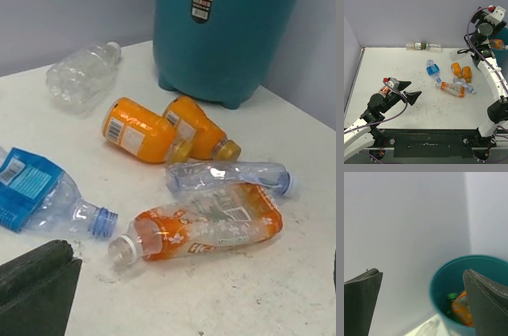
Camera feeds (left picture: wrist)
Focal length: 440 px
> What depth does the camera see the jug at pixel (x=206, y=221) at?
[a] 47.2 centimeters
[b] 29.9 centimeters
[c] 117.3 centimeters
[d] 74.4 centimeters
[a] 47.2 centimeters
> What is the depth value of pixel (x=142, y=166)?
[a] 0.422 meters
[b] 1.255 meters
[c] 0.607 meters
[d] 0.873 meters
[c] 0.607 meters
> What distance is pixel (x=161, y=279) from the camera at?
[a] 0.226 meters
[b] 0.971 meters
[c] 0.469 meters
[c] 0.469 meters
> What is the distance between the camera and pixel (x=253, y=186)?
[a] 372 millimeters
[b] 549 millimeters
[b] 549 millimeters
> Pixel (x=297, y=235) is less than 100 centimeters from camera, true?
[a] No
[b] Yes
[b] Yes
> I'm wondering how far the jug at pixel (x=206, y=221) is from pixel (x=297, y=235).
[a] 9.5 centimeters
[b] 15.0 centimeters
[b] 15.0 centimeters
